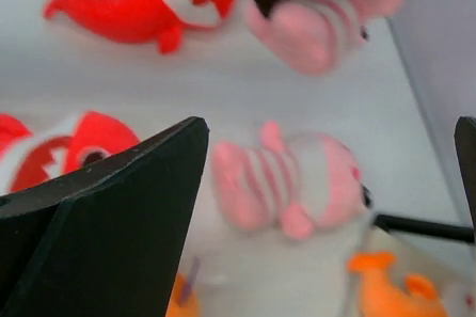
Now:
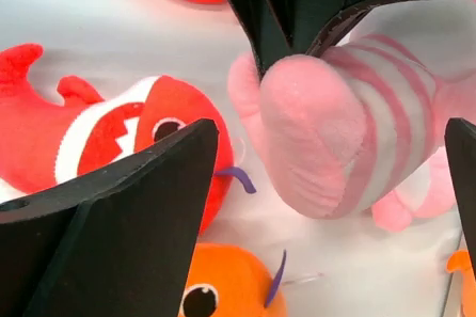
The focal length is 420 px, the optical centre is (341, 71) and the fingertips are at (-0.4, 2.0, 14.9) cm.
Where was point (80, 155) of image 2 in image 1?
[8, 182]
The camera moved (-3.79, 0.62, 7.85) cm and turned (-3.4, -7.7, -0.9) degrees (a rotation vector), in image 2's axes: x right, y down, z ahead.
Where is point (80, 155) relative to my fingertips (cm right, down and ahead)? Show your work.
In image 1: (8, 182)
Lens distortion: too large to triangulate
Depth ~ 28.2 cm
Right of the camera ~ -17.8 cm
Down from the camera ~ 5.7 cm
From the fingertips = (right, down, depth) - fingertips = (-17.8, 5.7, 28.2) - (-0.4, 2.0, 14.9) = (-17.4, 3.7, 13.3) cm
Would the fingertips close on that exact spot? no
